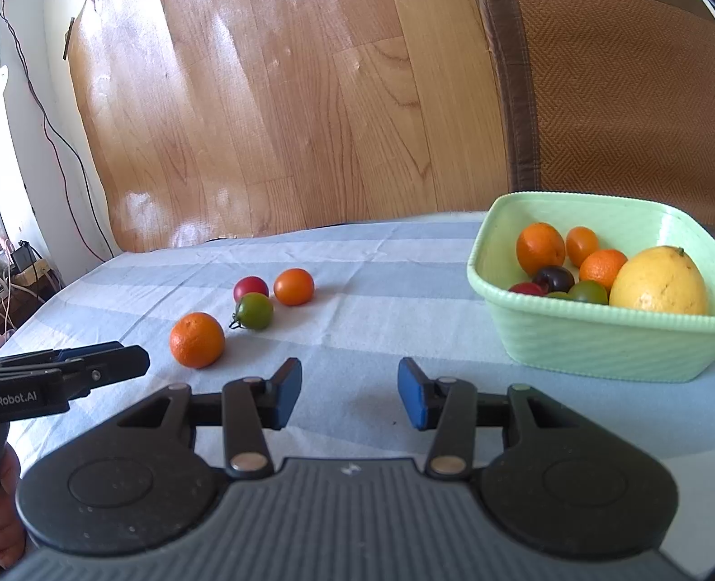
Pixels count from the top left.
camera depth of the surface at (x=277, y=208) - 45.7 cm
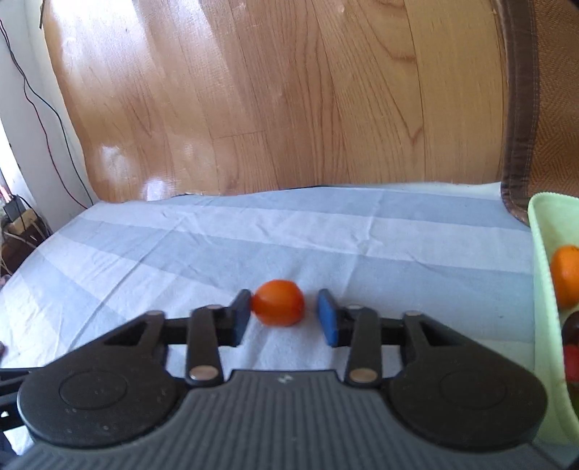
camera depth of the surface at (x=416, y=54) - 18.8 cm
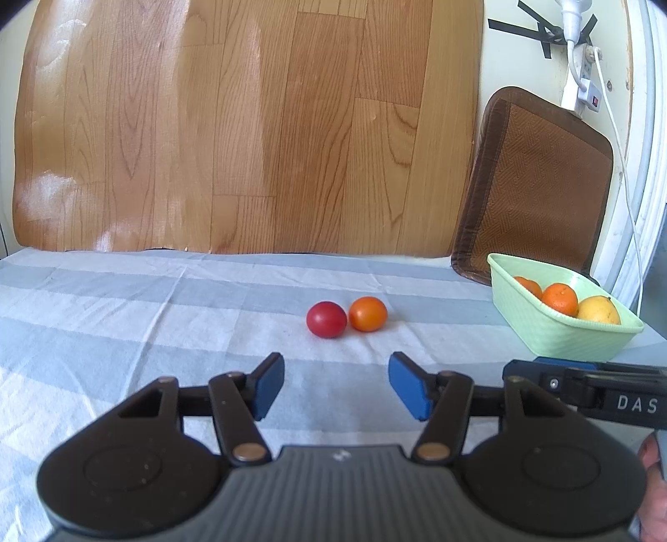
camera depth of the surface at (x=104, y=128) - 30.1 cm
